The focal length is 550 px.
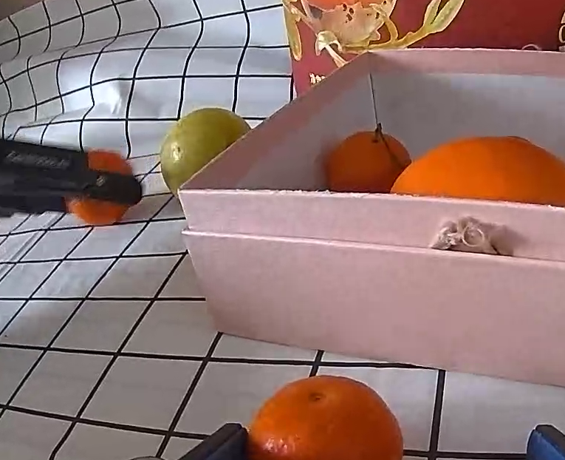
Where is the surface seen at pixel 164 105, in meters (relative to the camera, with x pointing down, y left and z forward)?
(-0.108, 0.104, 0.464)

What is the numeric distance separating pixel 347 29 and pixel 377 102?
0.058 metres

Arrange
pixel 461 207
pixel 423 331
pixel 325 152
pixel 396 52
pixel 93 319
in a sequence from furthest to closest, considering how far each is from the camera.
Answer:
pixel 396 52, pixel 325 152, pixel 93 319, pixel 423 331, pixel 461 207

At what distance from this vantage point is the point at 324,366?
20.1 centimetres

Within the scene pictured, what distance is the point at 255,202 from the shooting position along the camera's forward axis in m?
0.185

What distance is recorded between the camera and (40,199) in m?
0.282

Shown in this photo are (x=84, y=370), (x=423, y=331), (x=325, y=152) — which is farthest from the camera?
(x=325, y=152)

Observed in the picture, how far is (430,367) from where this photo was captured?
0.186 metres

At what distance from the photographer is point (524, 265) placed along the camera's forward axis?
0.146 m

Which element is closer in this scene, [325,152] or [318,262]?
[318,262]

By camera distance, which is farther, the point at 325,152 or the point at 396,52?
the point at 396,52

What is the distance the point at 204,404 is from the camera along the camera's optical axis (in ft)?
0.651

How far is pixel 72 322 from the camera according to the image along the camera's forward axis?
0.270m

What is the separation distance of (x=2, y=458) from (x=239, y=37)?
399 millimetres

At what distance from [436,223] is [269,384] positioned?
8.9cm

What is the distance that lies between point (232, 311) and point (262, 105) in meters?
0.273

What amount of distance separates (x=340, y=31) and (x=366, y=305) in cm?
24.1

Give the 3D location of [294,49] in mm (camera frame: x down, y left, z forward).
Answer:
(-141, -5, 417)

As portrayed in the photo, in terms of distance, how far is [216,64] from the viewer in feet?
1.520

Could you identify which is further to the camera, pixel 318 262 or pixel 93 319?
pixel 93 319

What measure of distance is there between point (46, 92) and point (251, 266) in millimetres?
422

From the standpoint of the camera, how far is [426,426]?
0.165 m

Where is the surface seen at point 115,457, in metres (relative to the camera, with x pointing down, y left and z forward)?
(0.080, 0.064, 0.185)
